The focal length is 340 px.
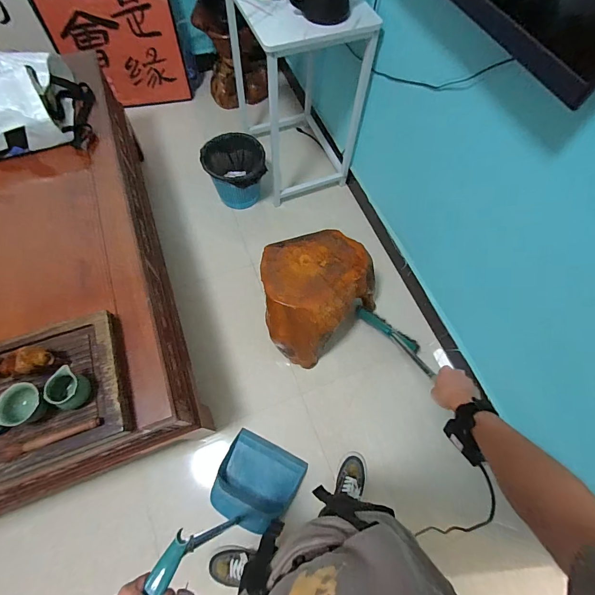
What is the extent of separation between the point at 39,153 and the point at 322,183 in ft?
3.74

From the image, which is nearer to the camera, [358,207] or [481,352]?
[481,352]

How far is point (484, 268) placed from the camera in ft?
3.52

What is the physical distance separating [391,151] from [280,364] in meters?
0.94

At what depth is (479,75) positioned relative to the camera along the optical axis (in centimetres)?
83.0

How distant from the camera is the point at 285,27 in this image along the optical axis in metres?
1.03

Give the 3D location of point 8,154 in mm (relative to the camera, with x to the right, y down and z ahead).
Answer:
(-872, -431, 1011)

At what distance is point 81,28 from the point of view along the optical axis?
4.910ft

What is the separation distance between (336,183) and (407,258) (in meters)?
0.53

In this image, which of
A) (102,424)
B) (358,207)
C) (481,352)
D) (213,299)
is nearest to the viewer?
(102,424)

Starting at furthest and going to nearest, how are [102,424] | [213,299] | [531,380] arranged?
1. [213,299]
2. [531,380]
3. [102,424]

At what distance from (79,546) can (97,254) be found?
3.165ft

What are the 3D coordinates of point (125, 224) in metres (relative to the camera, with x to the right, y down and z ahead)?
(-0.502, -0.214, 0.984)

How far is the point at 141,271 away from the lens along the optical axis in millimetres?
931

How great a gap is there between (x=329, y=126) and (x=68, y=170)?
46.06 inches

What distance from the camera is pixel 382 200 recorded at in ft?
4.90

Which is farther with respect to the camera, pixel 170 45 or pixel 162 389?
pixel 170 45

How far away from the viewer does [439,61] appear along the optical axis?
939 mm

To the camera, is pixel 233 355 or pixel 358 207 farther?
pixel 358 207

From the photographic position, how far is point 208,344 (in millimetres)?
1351

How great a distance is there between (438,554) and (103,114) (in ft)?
6.07

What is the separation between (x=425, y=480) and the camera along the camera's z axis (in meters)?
1.24

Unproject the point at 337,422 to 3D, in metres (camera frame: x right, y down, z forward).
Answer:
(0.154, 0.482, 1.333)
